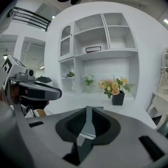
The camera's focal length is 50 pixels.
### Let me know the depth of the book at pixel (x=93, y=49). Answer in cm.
44.7

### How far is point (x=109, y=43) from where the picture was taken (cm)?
37.6

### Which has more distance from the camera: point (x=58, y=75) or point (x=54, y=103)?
point (x=58, y=75)

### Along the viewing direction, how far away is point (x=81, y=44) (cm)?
67.8

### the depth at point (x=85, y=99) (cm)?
56.7

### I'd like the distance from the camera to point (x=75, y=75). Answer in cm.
62.5

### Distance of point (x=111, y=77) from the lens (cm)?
65.6

